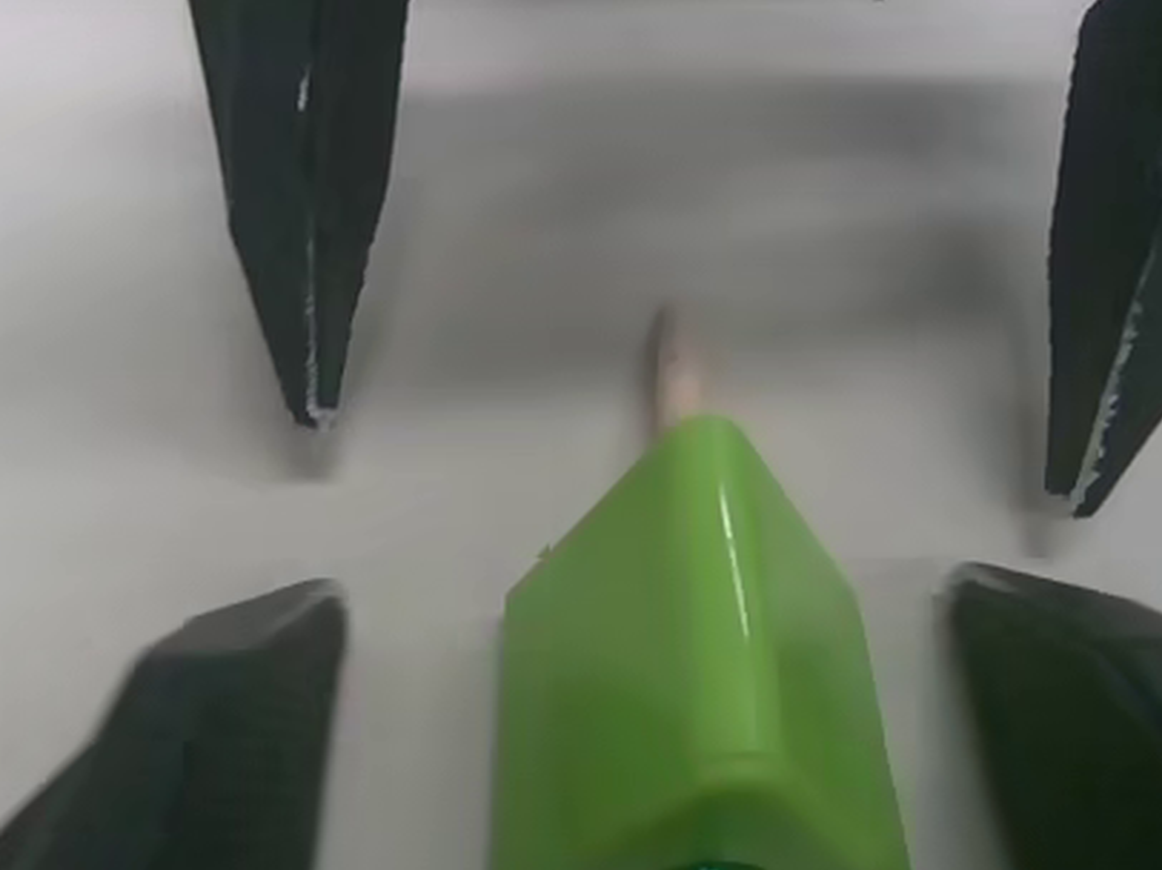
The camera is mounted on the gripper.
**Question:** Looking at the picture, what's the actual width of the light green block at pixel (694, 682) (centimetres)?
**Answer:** The true width of the light green block at pixel (694, 682) is 3.0 centimetres.

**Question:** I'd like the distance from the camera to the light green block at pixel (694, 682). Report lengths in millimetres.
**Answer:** From the lens, the light green block at pixel (694, 682) is about 76 millimetres away.

